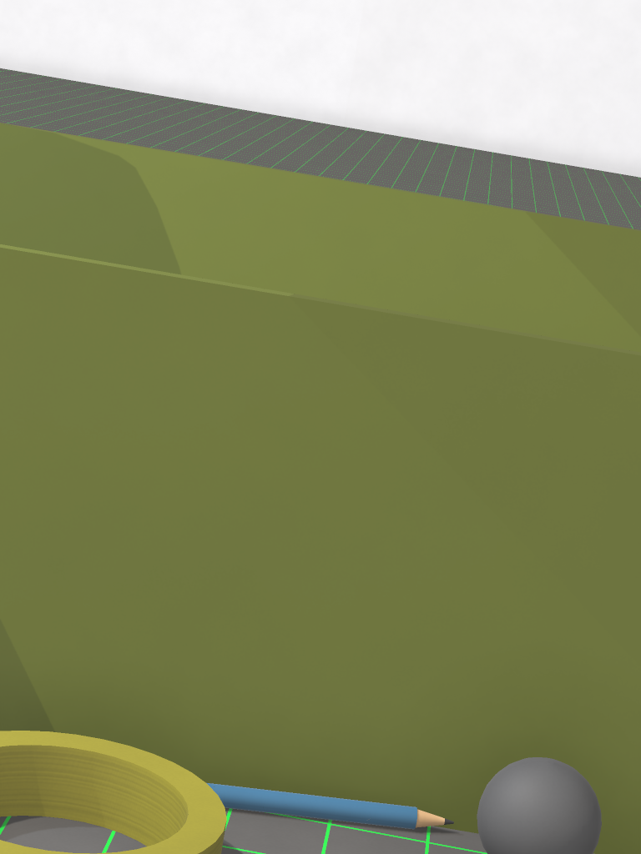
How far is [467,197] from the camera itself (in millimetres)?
2819

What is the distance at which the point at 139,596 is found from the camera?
68.1cm

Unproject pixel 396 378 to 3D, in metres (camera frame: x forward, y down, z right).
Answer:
(0.661, -0.016, 0.025)

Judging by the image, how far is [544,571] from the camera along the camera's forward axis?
672 mm

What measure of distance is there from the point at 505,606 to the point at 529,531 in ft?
0.088

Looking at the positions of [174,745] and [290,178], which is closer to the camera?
[174,745]

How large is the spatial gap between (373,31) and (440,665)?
3.096m

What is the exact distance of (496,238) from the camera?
1.044 meters

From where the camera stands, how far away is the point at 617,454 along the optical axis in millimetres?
663

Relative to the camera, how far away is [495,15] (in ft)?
11.976

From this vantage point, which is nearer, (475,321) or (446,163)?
(475,321)

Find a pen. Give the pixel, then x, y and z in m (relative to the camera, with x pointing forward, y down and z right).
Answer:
[325,807], at (0.680, 0.126, 0.002)

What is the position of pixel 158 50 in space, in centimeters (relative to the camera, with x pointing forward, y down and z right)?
(371.6, -68.2, -29.4)

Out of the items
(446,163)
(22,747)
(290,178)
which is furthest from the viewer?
(446,163)

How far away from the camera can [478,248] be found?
104.5 centimetres

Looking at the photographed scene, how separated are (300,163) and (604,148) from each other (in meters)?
0.961

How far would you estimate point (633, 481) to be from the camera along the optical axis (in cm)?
66.4
